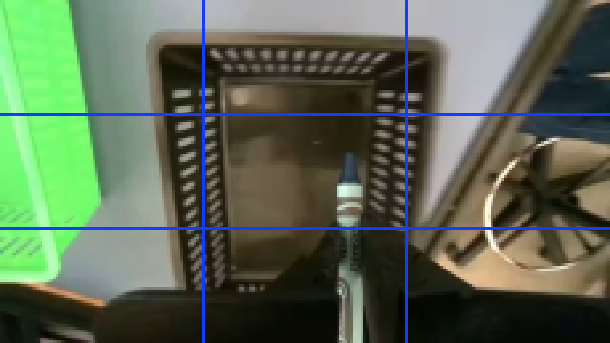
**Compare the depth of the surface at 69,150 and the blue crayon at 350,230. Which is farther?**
The surface at 69,150

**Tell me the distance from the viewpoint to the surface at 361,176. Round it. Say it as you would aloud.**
Seven inches

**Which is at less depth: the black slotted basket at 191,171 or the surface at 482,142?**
The black slotted basket at 191,171

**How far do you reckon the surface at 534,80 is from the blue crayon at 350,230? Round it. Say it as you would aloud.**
Six inches

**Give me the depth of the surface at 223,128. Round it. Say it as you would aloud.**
Seven inches

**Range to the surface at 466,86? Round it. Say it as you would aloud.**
Seven inches

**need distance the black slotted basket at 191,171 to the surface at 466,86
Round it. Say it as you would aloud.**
Six inches

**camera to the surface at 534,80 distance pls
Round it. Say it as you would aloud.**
Seven inches

